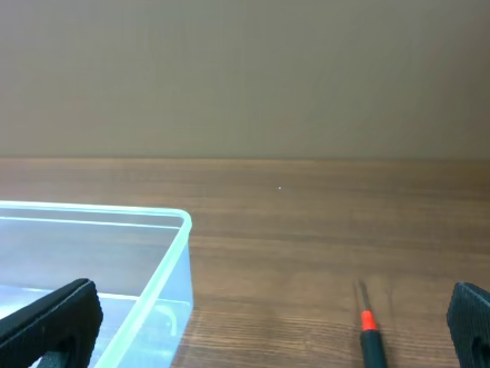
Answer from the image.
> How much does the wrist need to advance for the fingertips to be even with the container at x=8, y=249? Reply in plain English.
The remaining forward travel before the fingers are even with the container at x=8, y=249 is 22.3 cm.
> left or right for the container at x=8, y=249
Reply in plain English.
Relative to my fingers, the container at x=8, y=249 is on my left.
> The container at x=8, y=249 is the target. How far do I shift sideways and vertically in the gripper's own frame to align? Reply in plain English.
To center the container at x=8, y=249 on the tool axis, the gripper moves 27.5 cm left and 15.7 cm down.
